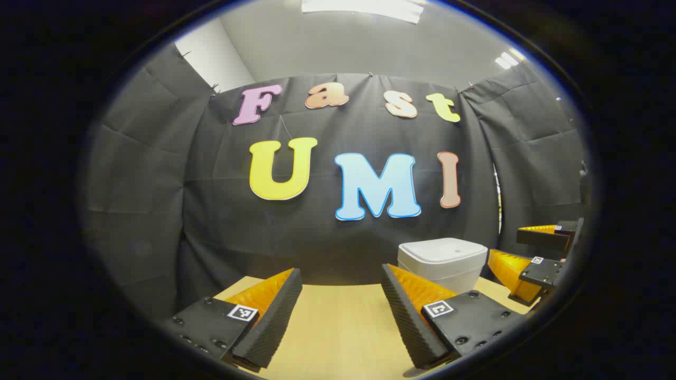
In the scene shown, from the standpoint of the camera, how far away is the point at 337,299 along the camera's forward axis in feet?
1.972

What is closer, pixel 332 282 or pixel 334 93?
pixel 332 282

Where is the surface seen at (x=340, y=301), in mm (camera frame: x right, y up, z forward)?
(19, -522, 586)

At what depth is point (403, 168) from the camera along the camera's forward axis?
0.834 metres

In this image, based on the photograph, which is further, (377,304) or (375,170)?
(375,170)

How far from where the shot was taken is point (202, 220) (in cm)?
77.0

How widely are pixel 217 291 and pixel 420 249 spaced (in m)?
1.215

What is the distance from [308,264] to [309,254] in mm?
63

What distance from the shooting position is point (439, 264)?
31.5cm

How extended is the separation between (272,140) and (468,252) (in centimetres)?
103.8

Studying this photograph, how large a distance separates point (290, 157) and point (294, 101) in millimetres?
471

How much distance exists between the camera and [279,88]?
0.927 metres

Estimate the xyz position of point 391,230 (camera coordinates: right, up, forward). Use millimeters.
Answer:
(270, -207, 785)

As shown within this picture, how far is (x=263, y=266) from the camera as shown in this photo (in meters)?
0.764

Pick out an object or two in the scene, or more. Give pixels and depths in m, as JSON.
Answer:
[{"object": "garbage bin", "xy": [442, 264], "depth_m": 0.314}]

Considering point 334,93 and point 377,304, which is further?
point 334,93

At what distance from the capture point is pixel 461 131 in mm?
880

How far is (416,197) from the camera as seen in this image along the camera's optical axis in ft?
2.665
